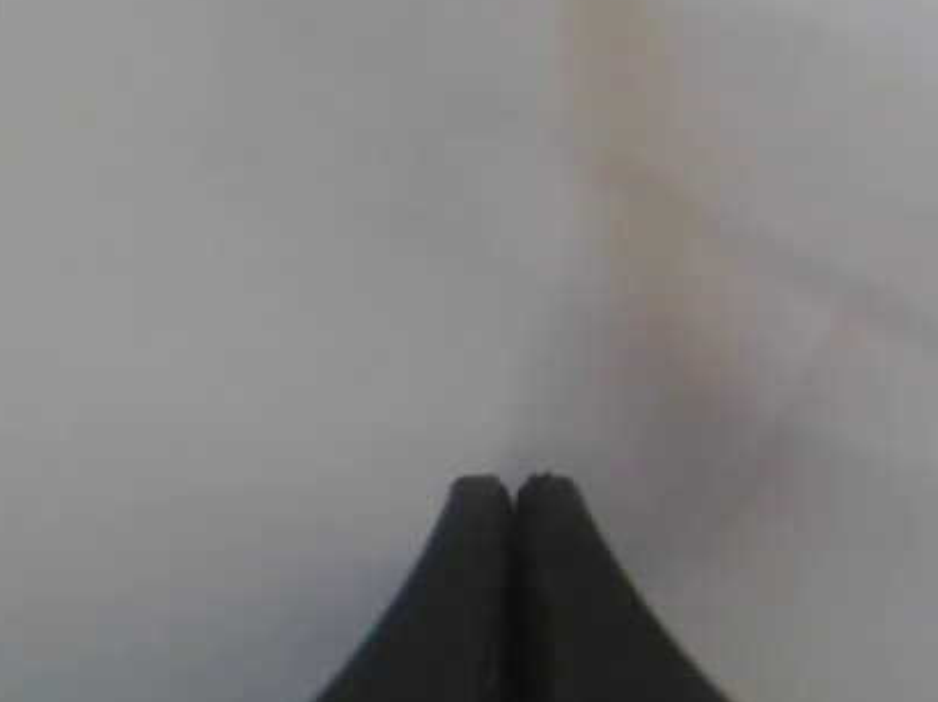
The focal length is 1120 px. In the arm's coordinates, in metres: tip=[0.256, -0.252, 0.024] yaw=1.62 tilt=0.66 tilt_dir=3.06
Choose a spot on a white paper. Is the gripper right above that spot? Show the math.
White paper: pixel (767, 191)
Where the gripper would land: (497, 566)
Gap right in the image ≈ 0.035 m
Gap up in the image ≈ 0.048 m
Image right, in the arm's axes = (cos(yaw), sin(yaw)) = (cos(1.62), sin(1.62)) = (-0.049, 0.999)
Image up, in the arm's axes = (-sin(yaw), cos(yaw)) = (-0.999, -0.049)
Move = gap right · image right + gap up · image up = 0.035 · (-0.049, 0.999) + 0.048 · (-0.999, -0.049) = (-0.050, 0.033) m
New position = tip + move = (0.256, -0.252) + (-0.050, 0.033) = (0.206, -0.219) m
Length of the move = √((-0.050)² + 0.033²) = 0.060 m
Lined up (within 0.02 m)? 0.060 ≥ 0.02, so no
